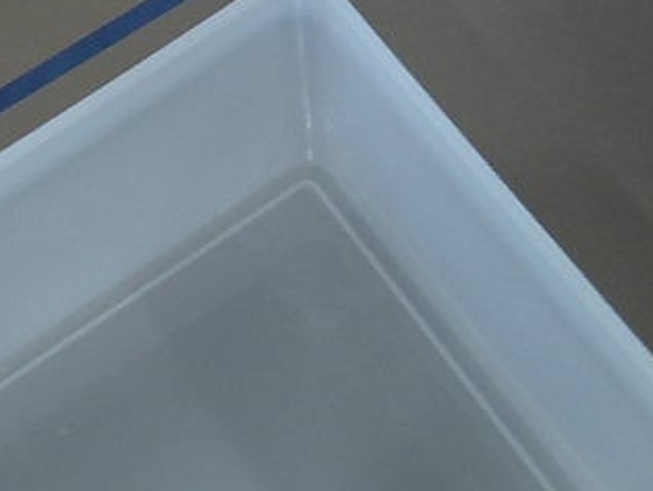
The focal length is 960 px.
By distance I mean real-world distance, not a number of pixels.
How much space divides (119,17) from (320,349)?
0.515 ft

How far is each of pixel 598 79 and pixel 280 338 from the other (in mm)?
151

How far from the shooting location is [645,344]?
1.076 ft

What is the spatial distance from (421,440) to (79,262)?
12.6 cm

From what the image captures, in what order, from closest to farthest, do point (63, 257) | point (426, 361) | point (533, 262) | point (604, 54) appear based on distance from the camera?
point (533, 262)
point (63, 257)
point (426, 361)
point (604, 54)

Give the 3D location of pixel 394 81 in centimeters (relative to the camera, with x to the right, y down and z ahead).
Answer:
(1.8, -4.3, 25.2)

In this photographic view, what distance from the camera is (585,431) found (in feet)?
0.949

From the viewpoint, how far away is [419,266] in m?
0.334

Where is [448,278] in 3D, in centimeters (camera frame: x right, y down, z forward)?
(3.9, 1.1, 31.8)

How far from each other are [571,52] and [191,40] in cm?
16.9

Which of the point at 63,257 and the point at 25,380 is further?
the point at 25,380

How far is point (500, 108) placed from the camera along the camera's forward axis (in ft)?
1.177

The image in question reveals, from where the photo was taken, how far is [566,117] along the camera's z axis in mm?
357

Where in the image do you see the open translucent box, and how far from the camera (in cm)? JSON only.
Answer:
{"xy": [455, 206], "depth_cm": 26.8}

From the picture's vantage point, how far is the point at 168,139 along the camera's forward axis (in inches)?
11.26

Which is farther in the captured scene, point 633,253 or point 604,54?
point 604,54

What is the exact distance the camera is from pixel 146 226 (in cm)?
32.3

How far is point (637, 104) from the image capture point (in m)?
0.358
